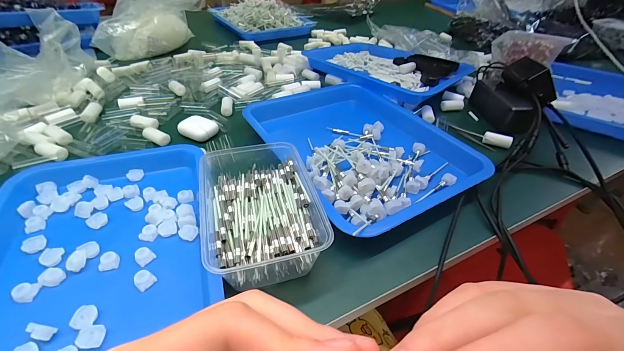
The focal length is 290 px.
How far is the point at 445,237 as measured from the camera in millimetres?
334

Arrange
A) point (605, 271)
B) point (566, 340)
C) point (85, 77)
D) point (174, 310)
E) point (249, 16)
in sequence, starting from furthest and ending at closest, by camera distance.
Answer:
1. point (605, 271)
2. point (249, 16)
3. point (85, 77)
4. point (174, 310)
5. point (566, 340)

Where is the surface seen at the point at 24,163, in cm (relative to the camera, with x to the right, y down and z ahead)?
(-39.2, -1.6, 40.0)

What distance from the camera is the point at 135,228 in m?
0.34

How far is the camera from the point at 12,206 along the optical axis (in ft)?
1.08

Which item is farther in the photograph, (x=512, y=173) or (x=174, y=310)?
(x=512, y=173)

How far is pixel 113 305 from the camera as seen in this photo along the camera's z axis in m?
0.27

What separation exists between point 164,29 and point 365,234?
29.74 inches

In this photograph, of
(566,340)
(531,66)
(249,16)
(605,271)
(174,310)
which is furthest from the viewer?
(605,271)

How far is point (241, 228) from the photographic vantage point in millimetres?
304

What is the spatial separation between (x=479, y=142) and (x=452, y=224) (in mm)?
229

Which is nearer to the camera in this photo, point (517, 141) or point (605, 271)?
point (517, 141)

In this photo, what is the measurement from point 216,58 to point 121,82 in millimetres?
221

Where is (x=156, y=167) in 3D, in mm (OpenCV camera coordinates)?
(-216, -11, 407)

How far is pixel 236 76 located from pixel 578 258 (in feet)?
4.51

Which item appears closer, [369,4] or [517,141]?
[517,141]

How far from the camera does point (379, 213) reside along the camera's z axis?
346 mm

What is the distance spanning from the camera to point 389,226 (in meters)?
0.32

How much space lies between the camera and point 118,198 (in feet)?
1.19

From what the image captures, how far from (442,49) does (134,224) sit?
2.500 ft

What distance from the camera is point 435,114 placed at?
553 mm

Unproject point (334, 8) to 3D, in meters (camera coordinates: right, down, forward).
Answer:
(0.087, -0.653, 1.147)

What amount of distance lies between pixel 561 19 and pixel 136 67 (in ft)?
4.71
